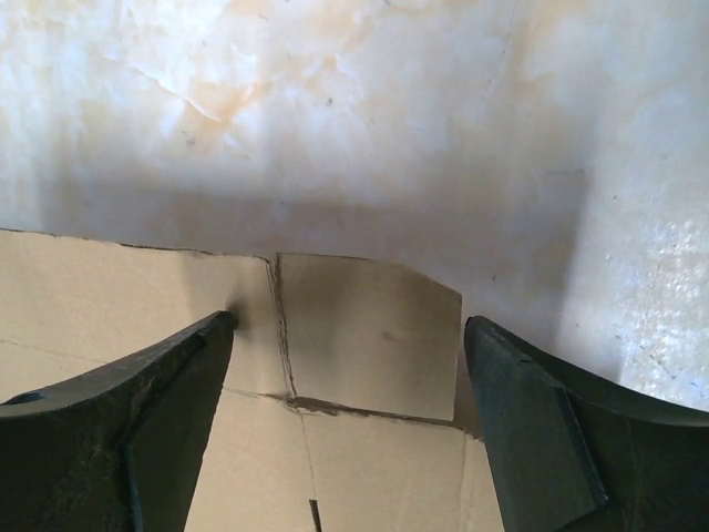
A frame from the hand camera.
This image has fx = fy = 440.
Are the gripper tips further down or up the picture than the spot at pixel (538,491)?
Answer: Up.
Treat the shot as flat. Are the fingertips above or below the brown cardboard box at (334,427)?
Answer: Above.
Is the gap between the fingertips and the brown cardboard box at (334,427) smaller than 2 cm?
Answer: No.
